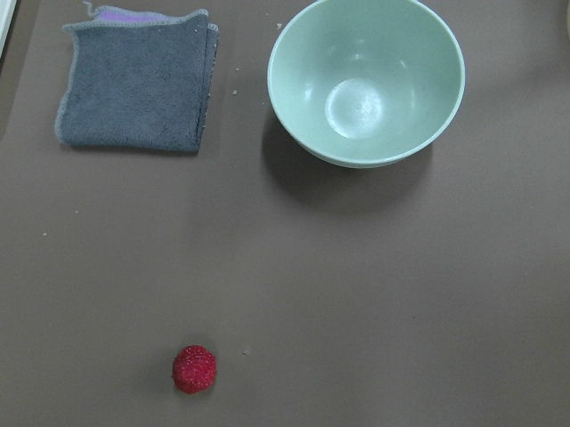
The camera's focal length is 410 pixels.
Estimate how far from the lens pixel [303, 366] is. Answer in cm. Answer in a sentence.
The distance from the camera to pixel [303, 366] is 29.8 centimeters.
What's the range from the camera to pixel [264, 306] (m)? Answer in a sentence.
Looking through the camera, pixel [264, 306] is about 0.310 meters away.
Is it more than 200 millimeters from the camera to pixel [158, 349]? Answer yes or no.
yes
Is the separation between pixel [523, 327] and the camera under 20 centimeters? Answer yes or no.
no
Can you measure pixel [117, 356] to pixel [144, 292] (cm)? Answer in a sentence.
Measured in 3D, the distance from pixel [117, 356] to pixel [144, 292] is 5.1 centimeters.
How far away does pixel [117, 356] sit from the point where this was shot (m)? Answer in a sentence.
The estimated depth of pixel [117, 356] from the camera is 0.312 meters.
